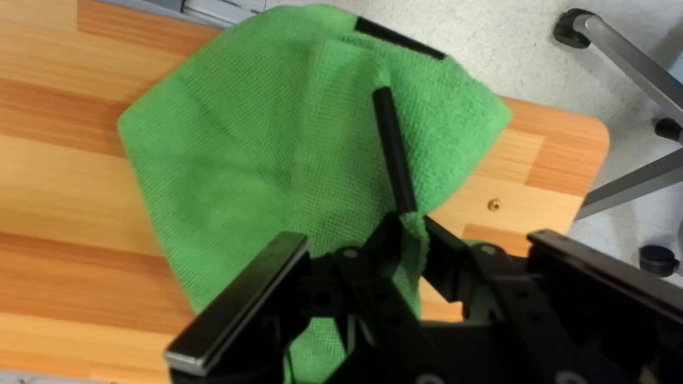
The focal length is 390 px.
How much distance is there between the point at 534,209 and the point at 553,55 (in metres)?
0.700

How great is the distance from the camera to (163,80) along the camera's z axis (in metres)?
0.193

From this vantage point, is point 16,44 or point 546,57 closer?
point 16,44

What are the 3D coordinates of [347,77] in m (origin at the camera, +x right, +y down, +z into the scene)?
(0.002, -0.053, 0.178)

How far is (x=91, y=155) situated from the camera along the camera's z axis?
21.1 centimetres

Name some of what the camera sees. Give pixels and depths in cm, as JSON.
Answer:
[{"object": "green woven cloth", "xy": [229, 160], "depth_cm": 20.4}, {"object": "light wooden counter", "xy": [58, 198], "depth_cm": 21.9}]

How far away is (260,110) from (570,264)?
14.5cm

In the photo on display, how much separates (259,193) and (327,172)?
0.045 m

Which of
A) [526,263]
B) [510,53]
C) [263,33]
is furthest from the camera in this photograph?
[510,53]

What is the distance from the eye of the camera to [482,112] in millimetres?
169

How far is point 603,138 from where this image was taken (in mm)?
221

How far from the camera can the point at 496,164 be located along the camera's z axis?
0.224 meters

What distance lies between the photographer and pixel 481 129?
0.171 metres

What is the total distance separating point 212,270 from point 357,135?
0.369ft

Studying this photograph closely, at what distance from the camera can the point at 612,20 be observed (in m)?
0.766

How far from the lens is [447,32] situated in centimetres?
77.1

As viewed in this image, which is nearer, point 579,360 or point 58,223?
point 579,360

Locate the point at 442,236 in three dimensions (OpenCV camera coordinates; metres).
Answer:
(0.036, 0.015, 0.142)
